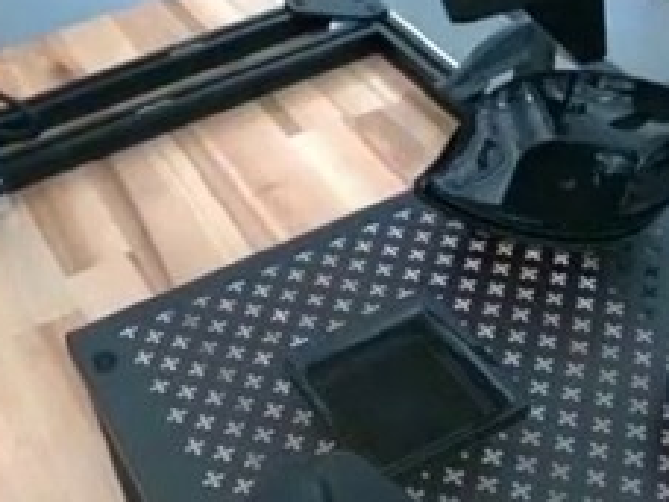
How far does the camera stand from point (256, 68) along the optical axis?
72.6cm

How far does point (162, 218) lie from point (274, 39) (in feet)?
0.67

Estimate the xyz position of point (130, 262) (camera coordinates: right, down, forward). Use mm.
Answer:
(-131, 8, 599)

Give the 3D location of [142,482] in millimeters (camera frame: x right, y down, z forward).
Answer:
(-68, 82, 325)

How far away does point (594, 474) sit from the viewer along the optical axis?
0.33 metres

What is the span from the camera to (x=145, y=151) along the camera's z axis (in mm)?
681

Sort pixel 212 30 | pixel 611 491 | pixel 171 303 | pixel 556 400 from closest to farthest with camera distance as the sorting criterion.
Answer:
pixel 611 491
pixel 556 400
pixel 171 303
pixel 212 30

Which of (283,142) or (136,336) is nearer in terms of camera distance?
(136,336)

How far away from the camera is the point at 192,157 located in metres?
0.67

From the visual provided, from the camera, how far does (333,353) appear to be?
0.34 meters

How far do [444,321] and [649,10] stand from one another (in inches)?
87.94

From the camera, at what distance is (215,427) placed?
0.34 metres

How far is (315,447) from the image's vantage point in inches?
13.15

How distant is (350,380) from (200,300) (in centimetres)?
8.1

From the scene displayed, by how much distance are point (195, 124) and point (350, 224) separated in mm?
312

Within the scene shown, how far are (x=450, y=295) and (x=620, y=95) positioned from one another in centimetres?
11.1

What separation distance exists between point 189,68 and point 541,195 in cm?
41.6

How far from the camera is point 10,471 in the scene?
1.594ft

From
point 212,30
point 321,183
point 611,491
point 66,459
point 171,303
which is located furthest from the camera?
point 212,30

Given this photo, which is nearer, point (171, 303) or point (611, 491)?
point (611, 491)

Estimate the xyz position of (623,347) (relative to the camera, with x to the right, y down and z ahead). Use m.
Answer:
(0.106, 0.037, 0.365)

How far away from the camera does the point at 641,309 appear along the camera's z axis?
0.38 m

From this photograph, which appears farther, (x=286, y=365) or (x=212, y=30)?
(x=212, y=30)
